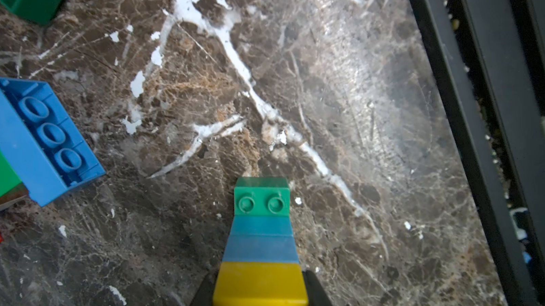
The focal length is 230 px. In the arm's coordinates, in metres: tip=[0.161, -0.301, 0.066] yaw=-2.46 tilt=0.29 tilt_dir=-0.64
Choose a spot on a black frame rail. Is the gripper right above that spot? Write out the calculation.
Black frame rail: pixel (501, 131)
Going straight down, the gripper lands at: (255, 281)
Error right in the picture ≈ 0.141 m
Error up in the picture ≈ 0.053 m
Picture right, in the arm's axes = (cos(yaw), sin(yaw)) = (cos(-2.46), sin(-2.46)) = (-0.777, -0.630)
Picture up, in the arm's axes = (-sin(yaw), cos(yaw)) = (0.630, -0.777)
Move = error right * picture right + error up * picture up = 0.141 * (-0.777, -0.630) + 0.053 * (0.630, -0.777) = (-0.076, -0.130) m
New position = tip + move = (0.161, -0.301) + (-0.076, -0.130) = (0.085, -0.431) m
Distance to move = sqrt((-0.076)^2 + (-0.130)^2) = 0.151 m
Lined up (within 0.02 m)? 0.151 >= 0.02, so no
